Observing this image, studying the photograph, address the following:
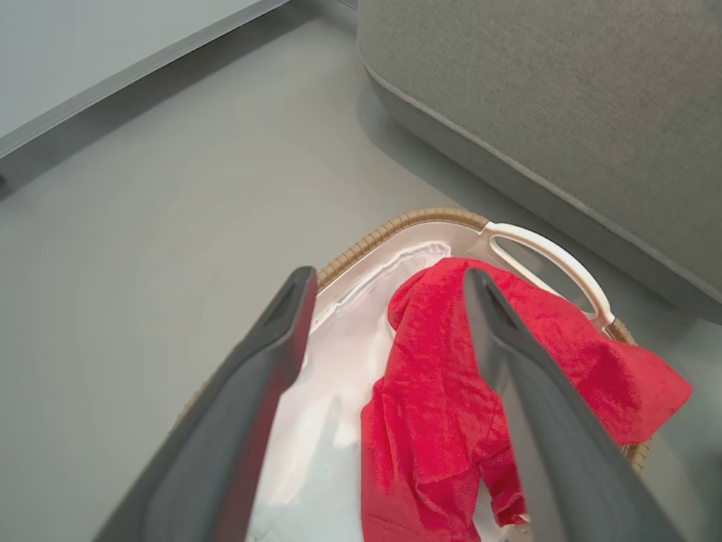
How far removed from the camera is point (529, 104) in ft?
0.981

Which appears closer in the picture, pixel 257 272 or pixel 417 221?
pixel 417 221

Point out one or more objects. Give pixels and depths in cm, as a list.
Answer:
- plain red garment [439, 406]: 28.2 cm
- white basket [410, 222]: 28.5 cm

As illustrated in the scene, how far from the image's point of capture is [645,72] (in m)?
0.228

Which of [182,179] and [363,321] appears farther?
[182,179]

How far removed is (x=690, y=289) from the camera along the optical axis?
32.8 cm

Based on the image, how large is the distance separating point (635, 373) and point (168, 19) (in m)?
0.601

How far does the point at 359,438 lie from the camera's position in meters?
0.303

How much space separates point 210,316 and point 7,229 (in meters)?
0.281

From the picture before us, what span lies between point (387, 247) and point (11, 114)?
0.440 metres

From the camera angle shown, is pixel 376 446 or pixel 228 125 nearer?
pixel 376 446

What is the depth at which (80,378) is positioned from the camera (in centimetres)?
37.0

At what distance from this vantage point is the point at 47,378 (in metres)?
0.369

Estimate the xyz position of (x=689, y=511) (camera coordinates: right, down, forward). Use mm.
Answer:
(328, 243, 337)

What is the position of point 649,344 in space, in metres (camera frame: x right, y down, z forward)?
(0.336, 0.086, 0.402)

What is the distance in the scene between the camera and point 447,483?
10.46 inches

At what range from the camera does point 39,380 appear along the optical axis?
1.208ft

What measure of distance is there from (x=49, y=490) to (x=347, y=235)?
0.377 metres
